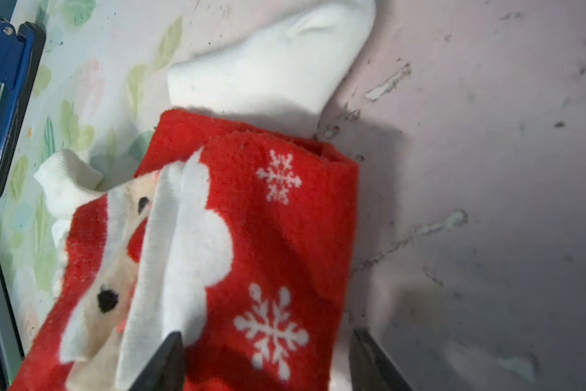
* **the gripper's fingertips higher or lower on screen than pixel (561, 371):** higher
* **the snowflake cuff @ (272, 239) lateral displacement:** 4 millimeters right
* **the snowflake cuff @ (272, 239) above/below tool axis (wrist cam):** 28 millimeters up
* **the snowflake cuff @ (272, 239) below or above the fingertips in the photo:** above
